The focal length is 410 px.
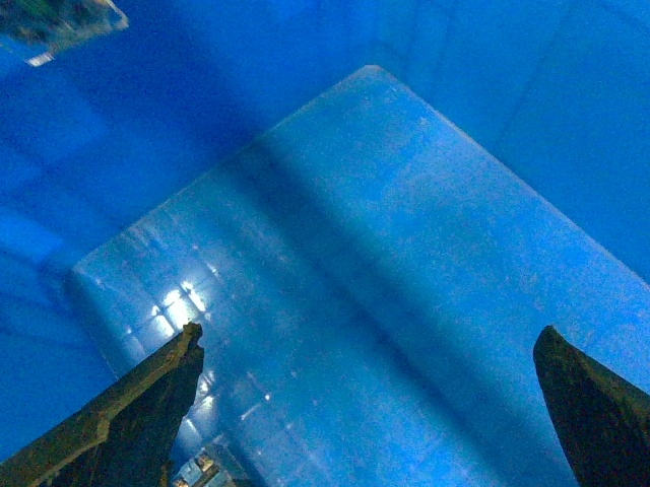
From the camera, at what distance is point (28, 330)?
0.700ft

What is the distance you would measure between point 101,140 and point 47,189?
41mm

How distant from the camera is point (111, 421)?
0.068 metres

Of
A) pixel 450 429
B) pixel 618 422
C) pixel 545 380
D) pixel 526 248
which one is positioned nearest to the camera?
pixel 618 422

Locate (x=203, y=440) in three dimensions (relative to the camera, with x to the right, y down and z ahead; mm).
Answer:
(-77, 112, 244)

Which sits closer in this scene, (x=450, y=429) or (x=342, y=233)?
(x=450, y=429)

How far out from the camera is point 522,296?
0.867 ft

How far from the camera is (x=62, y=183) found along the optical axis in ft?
0.755

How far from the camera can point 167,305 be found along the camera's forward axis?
0.904ft

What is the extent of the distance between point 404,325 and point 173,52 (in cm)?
21.1

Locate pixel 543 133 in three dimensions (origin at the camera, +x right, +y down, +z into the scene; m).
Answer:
(0.131, -0.075, 0.248)

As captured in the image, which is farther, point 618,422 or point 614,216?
point 614,216

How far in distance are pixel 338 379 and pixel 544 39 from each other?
8.82 inches

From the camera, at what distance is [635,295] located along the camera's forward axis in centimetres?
25.7

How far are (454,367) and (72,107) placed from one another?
25.9 cm

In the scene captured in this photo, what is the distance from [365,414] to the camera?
0.246 meters

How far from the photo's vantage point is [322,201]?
299mm

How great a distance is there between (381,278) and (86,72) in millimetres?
203

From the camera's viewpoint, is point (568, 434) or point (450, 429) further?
point (450, 429)

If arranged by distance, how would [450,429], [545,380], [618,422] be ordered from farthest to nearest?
[450,429] > [545,380] > [618,422]

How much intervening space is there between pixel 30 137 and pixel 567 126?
28.8 centimetres

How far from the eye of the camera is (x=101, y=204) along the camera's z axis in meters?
0.263

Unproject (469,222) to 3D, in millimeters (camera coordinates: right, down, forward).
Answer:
(97, -23, 285)
